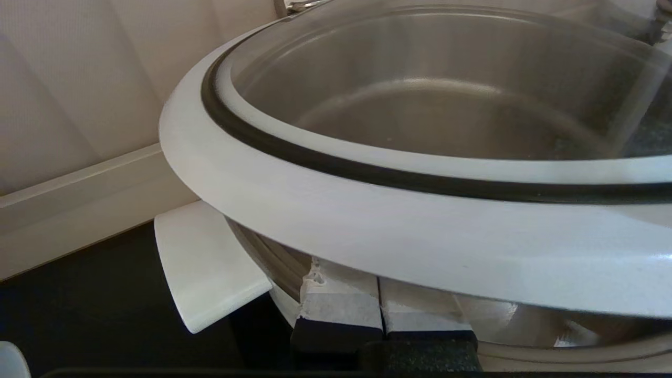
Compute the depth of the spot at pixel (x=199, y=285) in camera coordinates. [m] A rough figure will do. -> About 0.16m.
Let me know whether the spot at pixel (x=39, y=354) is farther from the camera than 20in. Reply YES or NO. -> NO.
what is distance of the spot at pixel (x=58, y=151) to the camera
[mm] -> About 306mm.
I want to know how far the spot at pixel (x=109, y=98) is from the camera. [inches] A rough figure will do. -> About 12in.
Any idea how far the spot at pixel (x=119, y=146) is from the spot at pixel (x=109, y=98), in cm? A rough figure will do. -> About 5cm.
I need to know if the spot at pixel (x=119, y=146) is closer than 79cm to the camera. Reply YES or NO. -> YES.
